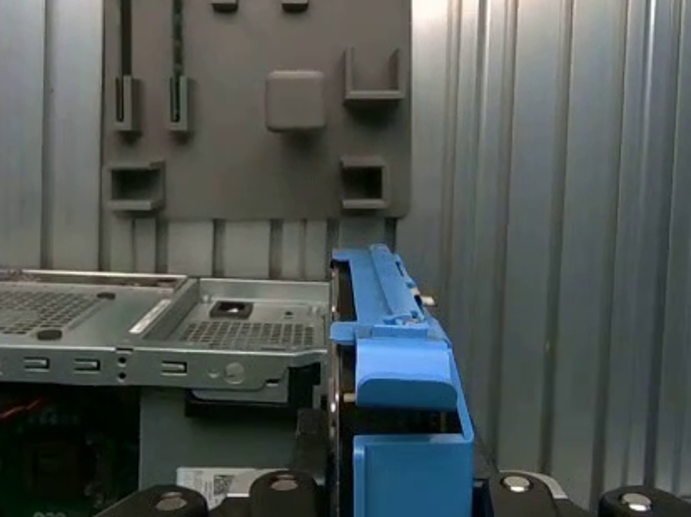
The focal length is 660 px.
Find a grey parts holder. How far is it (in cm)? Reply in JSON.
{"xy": [256, 55], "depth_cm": 44.7}
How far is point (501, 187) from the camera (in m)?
0.467
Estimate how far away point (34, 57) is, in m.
0.449
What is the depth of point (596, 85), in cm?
46.5
